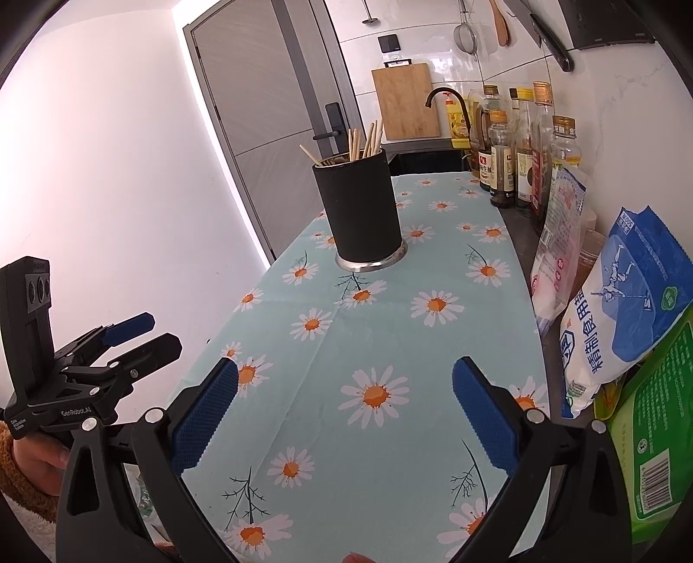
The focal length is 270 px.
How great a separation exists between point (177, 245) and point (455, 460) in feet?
5.158

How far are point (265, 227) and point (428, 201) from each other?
4.693 feet

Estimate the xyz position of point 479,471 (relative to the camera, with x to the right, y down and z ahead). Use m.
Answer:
(0.104, 0.140, 0.147)

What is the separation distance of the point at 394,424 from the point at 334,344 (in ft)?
0.394

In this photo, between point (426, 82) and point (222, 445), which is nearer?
point (222, 445)

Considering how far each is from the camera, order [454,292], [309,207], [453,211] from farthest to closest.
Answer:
[309,207] > [453,211] > [454,292]

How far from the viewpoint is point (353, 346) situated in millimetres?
288

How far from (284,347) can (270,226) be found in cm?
157.4

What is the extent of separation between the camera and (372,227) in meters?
0.365

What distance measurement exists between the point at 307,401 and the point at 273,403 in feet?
0.123

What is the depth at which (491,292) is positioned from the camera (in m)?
0.292

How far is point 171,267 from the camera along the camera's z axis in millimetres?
1261

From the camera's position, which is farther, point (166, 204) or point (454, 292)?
point (166, 204)

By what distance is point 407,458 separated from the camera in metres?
0.176

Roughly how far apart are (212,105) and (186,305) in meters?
1.261

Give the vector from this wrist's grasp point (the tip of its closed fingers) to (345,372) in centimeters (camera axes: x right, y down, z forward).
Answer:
(0.1, 5.0, 13.4)

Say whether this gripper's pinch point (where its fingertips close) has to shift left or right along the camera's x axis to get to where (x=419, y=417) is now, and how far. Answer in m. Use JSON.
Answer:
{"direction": "right", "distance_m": 0.063}

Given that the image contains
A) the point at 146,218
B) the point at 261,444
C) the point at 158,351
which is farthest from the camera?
the point at 146,218

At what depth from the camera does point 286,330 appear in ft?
1.106

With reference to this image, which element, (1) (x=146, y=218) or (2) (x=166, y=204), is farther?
(2) (x=166, y=204)

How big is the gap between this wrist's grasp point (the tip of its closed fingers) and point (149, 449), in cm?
9.8

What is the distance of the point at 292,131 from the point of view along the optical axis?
1.260 m

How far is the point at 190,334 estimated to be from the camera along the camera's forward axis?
4.525ft

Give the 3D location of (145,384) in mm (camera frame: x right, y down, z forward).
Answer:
(-1051, 512, 1055)

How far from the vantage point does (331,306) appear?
0.352m

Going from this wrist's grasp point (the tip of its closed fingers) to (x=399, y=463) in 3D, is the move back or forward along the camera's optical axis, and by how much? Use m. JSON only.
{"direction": "forward", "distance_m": 0.045}

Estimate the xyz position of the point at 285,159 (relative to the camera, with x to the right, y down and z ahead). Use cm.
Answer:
(-33.8, -74.1, 138.8)
